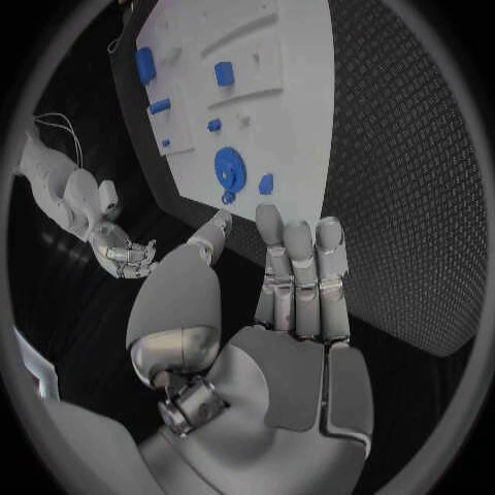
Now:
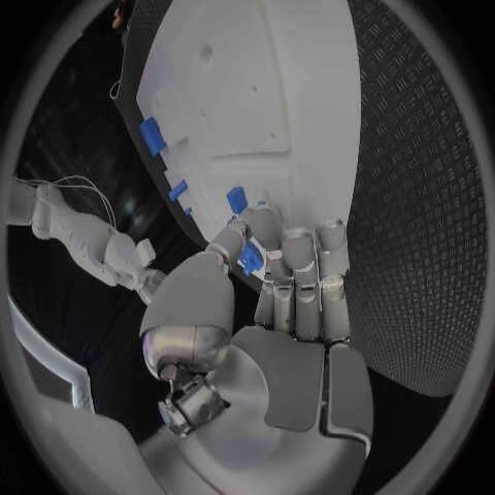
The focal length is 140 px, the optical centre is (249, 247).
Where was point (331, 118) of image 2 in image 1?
out of view
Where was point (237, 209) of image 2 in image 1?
[223, 78]
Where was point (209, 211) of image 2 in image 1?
[189, 134]
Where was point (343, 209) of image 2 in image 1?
[328, 55]
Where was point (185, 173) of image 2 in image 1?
[170, 91]
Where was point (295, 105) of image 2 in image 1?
out of view
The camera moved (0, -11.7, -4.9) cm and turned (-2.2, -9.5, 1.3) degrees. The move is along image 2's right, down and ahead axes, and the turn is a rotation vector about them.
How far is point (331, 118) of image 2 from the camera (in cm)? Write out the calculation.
Same point in image 1: out of view, so can't triangulate
Estimated depth ≈ 6.5 cm
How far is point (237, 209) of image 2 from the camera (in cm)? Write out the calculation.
Same point in image 1: (223, 78)
Lens distortion: too large to triangulate
Estimated depth ≈ 15.4 cm
